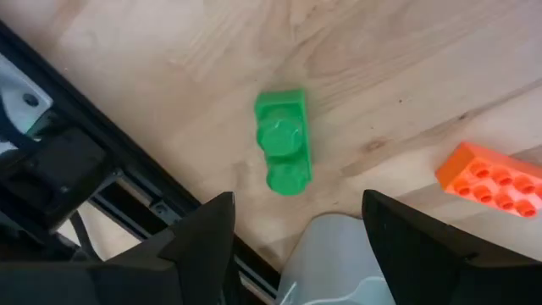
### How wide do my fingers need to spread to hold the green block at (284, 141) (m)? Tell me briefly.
The real width of the green block at (284, 141) is roughly 0.032 m.

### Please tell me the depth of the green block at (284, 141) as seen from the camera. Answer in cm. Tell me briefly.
The camera sees the green block at (284, 141) at a depth of 15.9 cm.

